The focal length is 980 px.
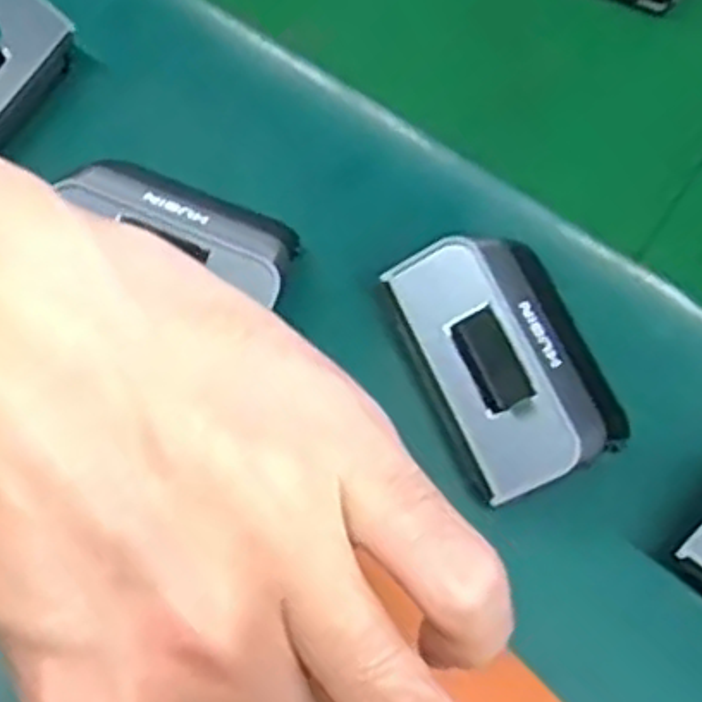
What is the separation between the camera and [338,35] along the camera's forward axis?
0.366m

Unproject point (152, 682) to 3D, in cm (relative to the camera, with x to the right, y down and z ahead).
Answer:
(-3.1, 5.2, 15.0)

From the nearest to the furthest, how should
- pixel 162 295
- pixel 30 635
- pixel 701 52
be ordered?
1. pixel 30 635
2. pixel 162 295
3. pixel 701 52

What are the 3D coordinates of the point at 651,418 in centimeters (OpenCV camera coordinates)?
(8.7, 2.0, 29.8)

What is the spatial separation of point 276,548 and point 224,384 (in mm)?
30

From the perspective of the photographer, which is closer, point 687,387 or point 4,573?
point 4,573

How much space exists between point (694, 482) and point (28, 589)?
207 millimetres

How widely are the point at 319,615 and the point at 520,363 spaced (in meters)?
0.137

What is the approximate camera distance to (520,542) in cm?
28.9

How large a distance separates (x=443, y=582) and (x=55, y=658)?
62mm

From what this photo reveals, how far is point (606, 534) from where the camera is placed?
0.292 metres

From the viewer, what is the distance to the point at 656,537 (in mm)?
292

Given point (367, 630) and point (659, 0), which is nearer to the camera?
point (367, 630)

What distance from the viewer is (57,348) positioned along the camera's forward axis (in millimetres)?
162

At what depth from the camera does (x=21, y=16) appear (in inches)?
12.12

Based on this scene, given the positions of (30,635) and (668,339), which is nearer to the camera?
(30,635)

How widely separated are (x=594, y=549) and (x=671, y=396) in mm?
51

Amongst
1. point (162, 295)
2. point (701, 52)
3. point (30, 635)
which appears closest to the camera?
point (30, 635)

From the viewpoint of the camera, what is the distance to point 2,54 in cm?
30.6

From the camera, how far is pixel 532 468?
273 mm

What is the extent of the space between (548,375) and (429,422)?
37 millimetres

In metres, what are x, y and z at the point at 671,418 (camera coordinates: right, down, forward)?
(0.093, 0.020, 0.299)

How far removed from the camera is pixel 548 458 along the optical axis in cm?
27.3
